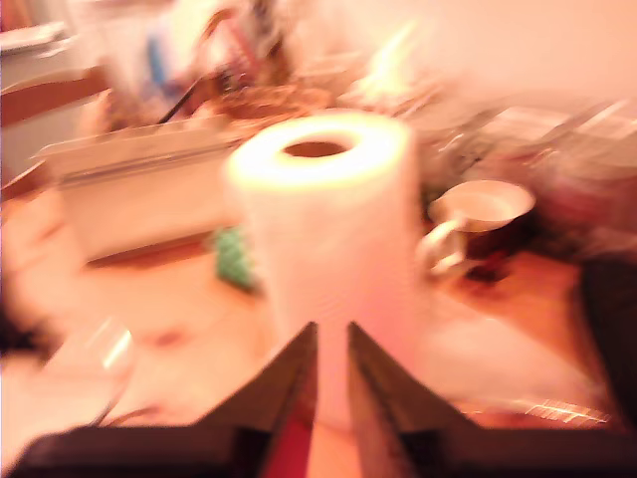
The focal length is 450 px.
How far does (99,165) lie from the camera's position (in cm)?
55.3

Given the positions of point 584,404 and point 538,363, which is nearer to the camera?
point 584,404

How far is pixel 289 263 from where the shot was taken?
26.1 centimetres

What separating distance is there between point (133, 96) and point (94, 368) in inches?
28.48

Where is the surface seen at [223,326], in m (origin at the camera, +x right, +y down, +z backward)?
(-0.104, 0.087, -0.461)

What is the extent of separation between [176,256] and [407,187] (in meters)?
0.409

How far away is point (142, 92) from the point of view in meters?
0.989

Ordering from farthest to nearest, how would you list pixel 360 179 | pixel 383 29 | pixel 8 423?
1. pixel 383 29
2. pixel 8 423
3. pixel 360 179

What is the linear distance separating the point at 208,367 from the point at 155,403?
52mm

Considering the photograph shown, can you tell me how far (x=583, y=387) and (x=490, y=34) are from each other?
19.51 inches

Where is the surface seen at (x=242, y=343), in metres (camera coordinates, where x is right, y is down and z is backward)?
(-0.081, 0.099, -0.439)

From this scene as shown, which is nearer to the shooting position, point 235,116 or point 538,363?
point 538,363

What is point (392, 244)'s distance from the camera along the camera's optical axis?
25.8 cm

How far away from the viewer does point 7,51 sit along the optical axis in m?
1.252

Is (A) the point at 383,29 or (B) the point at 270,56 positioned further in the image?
(B) the point at 270,56

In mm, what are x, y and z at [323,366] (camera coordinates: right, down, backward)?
(-1, 85, -306)

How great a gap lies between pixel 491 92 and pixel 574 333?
0.357 meters

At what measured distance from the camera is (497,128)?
0.511 m

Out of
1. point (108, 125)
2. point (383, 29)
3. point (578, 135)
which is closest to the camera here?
point (578, 135)

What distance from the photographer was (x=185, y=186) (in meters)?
0.589

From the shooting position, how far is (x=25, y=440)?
364 millimetres

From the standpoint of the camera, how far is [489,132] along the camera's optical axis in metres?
0.506

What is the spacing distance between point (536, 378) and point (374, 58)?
55.2cm
